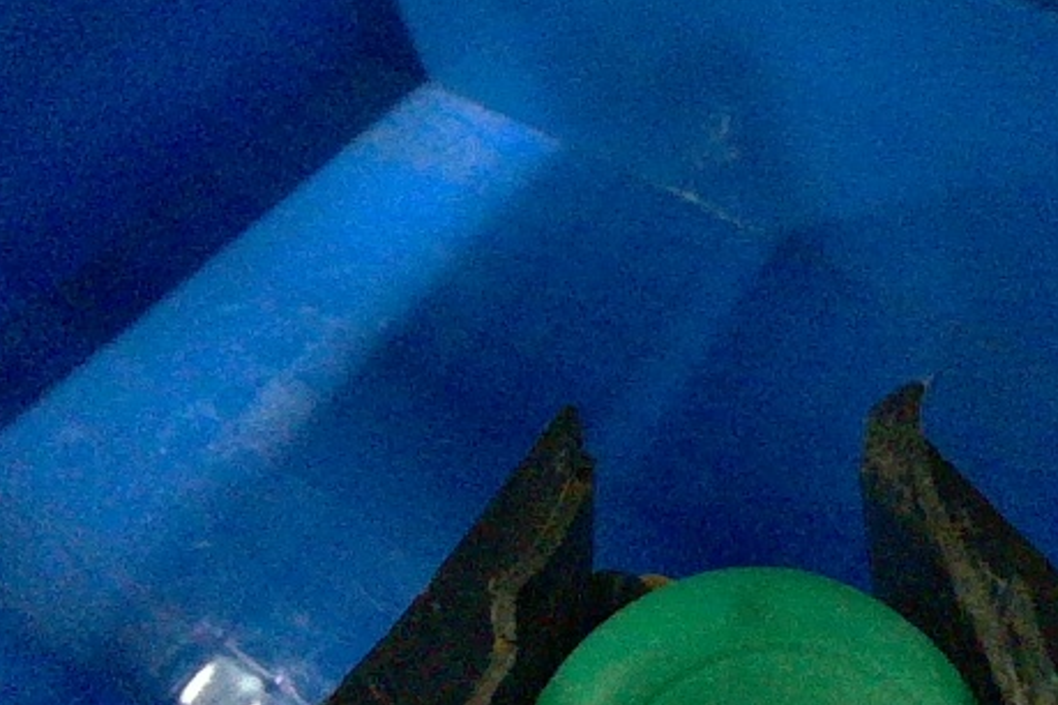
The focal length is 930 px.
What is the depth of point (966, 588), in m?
0.071
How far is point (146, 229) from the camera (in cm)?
44.4
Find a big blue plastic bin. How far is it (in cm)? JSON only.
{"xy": [360, 120], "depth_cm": 49.9}
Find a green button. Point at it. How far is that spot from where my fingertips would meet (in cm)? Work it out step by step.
Where the fingertips would meet: pixel (727, 434), depth ≈ 10.1 cm
Green button: pixel (734, 662), depth ≈ 7.1 cm
Ahead = object depth - fingertip depth = 7.1 - 10.1 = -3.0 cm
Right of the fingertips ≈ -0.2 cm
Down from the fingertips ≈ 1.1 cm
Straight-line distance = √(ahead² + right² + down²) = √((-3.0)² + (-0.2)² + 1.1²) = 3.2 cm
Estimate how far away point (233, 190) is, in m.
0.463
